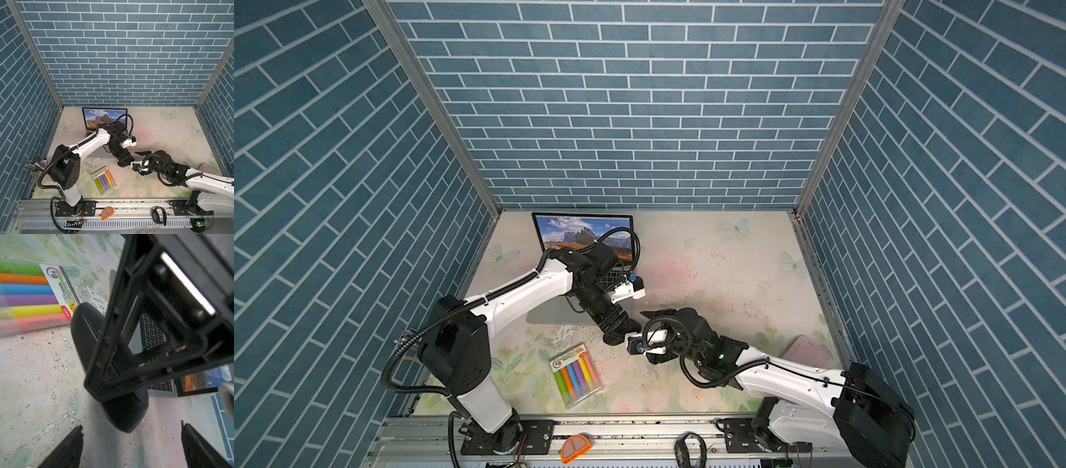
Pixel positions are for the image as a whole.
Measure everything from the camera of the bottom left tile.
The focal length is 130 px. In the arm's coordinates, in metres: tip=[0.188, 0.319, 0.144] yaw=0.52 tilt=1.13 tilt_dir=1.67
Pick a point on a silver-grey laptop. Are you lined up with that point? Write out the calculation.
Silver-grey laptop: pixel (201, 381)
Spot straight below the gripper: (67, 430)
Offset right in the picture ≈ 0.271 m
Offset up in the picture ≈ 0.105 m
Picture right, in the arm's axes = (cos(yaw), sin(yaw)) = (cos(0.52), sin(0.52)) = (0.868, 0.497)
Picture up, in the arm's axes = (-sin(yaw), cos(yaw)) = (-0.497, 0.868)
Move = offset right × picture right + offset up × picture up = 0.271 × (0.868, 0.497) + 0.105 × (-0.497, 0.868) = (0.183, 0.226) m
Target = tip + move = (0.188, 0.319) + (0.183, 0.226) = (0.371, 0.545) m
Distance to move = √(0.183² + 0.226²) = 0.291 m
Lined up (within 0.02 m)? 0.291 ≥ 0.02, so no
